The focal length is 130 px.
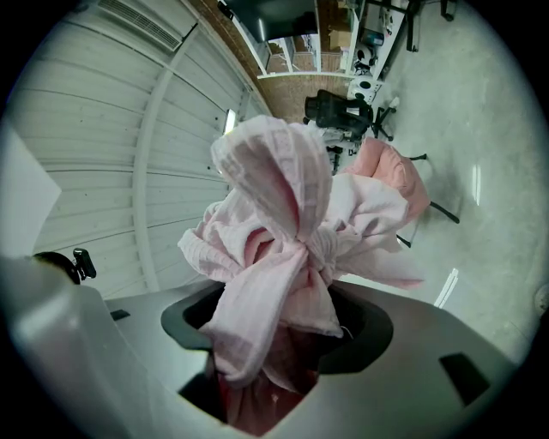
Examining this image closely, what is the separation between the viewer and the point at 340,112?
1244 mm

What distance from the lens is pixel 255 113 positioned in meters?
3.349

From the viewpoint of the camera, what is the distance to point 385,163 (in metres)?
0.714

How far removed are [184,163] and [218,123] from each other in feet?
3.784

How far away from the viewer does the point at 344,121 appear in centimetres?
129.4

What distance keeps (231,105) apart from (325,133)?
2.228 meters

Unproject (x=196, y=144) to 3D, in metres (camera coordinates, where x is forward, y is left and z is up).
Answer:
(1.870, 1.363, 1.251)

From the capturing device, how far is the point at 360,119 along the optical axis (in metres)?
1.183

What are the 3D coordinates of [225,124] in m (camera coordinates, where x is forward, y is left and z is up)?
(1.960, 0.891, 1.655)

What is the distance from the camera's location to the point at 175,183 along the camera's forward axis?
1.693 meters

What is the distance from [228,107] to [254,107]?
1.304 m

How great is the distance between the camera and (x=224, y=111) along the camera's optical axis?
87.39 inches

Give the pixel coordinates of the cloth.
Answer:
[275,224]

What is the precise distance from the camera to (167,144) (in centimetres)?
139.7

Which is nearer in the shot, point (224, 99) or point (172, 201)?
point (172, 201)

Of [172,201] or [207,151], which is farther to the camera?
[207,151]

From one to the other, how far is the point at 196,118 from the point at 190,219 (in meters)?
1.770

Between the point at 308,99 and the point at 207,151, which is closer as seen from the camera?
the point at 308,99
